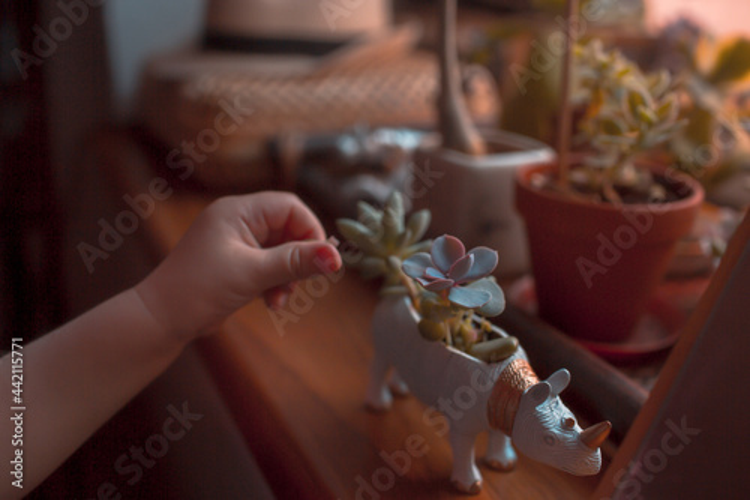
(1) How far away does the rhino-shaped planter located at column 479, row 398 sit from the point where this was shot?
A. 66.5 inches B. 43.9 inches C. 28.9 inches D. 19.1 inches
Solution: D. 19.1 inches
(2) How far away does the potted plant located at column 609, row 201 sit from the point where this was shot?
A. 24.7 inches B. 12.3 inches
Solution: A. 24.7 inches
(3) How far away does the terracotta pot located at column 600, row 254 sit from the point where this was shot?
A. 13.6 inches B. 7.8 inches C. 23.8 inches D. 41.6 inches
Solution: C. 23.8 inches
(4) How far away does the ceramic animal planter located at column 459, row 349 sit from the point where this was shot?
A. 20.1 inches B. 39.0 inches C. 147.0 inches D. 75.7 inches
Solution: A. 20.1 inches
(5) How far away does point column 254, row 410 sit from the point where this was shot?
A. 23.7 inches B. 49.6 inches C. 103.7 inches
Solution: A. 23.7 inches
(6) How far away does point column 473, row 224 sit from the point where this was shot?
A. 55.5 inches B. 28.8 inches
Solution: B. 28.8 inches
